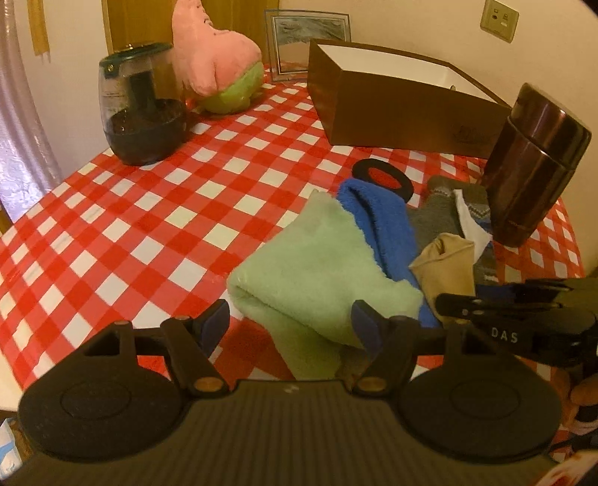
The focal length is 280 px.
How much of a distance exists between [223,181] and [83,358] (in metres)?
0.286

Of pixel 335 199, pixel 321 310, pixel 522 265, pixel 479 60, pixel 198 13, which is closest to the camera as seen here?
pixel 321 310

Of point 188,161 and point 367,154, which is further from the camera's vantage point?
point 367,154

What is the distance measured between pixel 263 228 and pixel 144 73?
246 mm

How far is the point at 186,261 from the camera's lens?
246 millimetres

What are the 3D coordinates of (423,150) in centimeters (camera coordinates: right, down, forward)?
(21.5, -14.0, 40.0)

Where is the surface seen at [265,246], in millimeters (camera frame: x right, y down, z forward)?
(-19, 7, 216)

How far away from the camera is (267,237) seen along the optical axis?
0.893 ft

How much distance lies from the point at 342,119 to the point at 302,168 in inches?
3.68

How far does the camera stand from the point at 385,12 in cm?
47.0

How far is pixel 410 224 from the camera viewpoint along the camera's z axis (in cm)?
26.4

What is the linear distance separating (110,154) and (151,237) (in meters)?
0.210

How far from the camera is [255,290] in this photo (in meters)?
0.186

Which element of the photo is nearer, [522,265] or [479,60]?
[522,265]

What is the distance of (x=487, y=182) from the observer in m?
0.282

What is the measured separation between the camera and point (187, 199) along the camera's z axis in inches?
11.86

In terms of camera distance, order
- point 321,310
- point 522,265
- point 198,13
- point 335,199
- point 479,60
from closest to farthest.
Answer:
point 321,310 < point 335,199 < point 522,265 < point 198,13 < point 479,60

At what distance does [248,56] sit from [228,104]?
88mm

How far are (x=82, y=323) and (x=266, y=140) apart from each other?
0.327 metres

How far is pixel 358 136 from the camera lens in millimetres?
377

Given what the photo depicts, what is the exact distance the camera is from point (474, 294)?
0.200 m

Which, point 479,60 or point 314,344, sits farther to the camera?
point 479,60

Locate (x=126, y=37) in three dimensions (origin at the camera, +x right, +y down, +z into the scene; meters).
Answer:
(-0.253, -0.309, 0.292)
